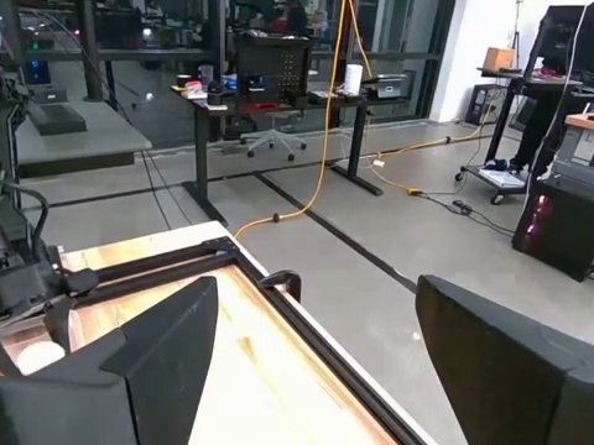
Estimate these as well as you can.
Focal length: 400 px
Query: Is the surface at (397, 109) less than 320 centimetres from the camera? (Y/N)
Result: N
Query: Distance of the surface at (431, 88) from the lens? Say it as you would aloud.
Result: five hundred fifty-three centimetres
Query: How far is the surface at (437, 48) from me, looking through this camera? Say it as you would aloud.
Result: five hundred twenty-nine centimetres
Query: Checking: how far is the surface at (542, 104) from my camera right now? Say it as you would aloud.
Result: three hundred thirty-five centimetres
